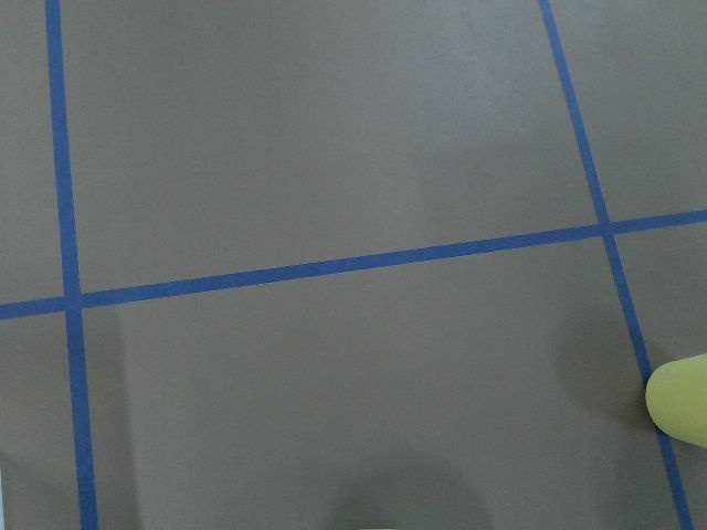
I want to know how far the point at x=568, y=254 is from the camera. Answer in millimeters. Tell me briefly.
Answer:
I'd say 402 millimetres.
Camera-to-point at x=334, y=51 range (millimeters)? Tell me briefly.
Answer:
Around 407 millimetres.
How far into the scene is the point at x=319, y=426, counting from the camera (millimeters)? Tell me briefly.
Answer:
346 millimetres.
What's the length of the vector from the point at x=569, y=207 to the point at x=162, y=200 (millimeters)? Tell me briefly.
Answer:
Close to 310 millimetres.
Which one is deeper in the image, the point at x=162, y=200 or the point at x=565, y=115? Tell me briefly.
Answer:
The point at x=565, y=115 lies farther out.
